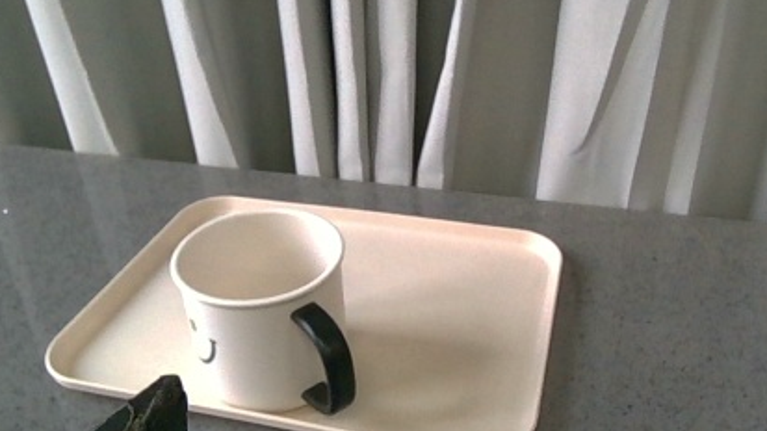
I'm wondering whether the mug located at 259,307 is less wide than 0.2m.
Yes.
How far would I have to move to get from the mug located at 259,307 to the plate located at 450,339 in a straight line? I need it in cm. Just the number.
16.8
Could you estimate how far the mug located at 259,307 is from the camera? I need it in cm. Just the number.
37.8
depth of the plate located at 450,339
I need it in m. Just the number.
0.508
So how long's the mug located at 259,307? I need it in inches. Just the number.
4.7
